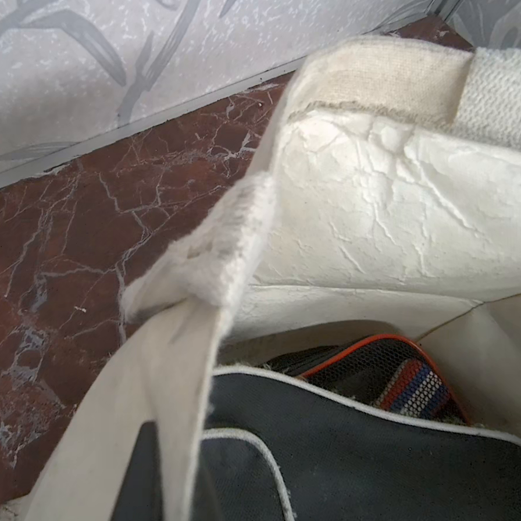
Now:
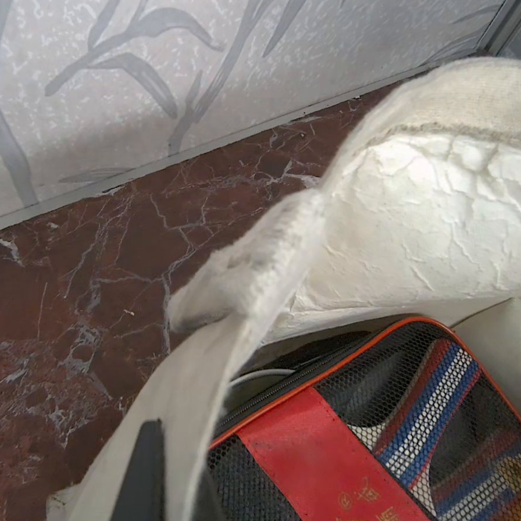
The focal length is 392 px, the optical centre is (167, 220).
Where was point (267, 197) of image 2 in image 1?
[225, 174]
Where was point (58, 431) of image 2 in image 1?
[5, 449]
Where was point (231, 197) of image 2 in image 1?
[187, 175]
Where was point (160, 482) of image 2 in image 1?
on the gripper
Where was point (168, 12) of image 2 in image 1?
out of view
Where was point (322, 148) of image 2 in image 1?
hidden
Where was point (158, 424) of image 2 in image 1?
on the gripper
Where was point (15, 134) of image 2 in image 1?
out of view
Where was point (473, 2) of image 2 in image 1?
out of view
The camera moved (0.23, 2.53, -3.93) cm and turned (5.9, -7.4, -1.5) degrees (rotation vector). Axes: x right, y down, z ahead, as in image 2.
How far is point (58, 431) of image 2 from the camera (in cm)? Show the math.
Same point in image 1: (5, 449)
Lens distortion: small, but non-square pixels can throw off triangulation
Estimated depth ~ 34.4 cm
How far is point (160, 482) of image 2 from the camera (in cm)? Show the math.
Same point in image 1: it moves with the camera, so can't triangulate
Estimated depth ~ 7.5 cm
